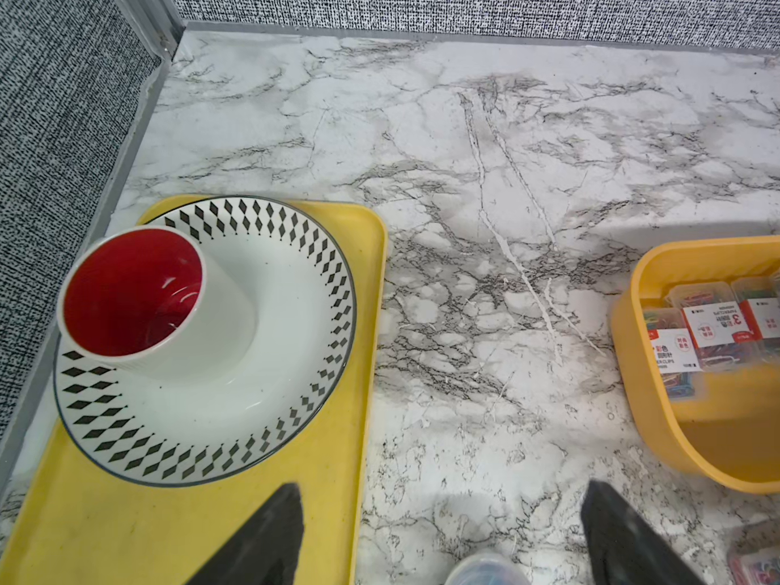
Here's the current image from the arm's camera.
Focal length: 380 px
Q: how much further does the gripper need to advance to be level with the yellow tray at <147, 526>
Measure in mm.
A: approximately 95 mm
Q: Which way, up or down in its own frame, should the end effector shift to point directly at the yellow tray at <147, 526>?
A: down
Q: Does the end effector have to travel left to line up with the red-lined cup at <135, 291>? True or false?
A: true
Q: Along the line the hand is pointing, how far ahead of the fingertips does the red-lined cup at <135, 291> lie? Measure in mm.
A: approximately 165 mm
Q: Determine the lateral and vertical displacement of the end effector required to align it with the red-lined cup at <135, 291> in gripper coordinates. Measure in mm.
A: left 204 mm, down 31 mm
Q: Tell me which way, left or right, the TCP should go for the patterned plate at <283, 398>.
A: left
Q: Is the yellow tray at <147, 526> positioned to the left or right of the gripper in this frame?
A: left
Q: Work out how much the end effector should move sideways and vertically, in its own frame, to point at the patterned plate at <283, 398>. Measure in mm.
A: left 113 mm, down 107 mm
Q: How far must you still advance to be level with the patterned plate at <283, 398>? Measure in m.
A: approximately 0.150 m
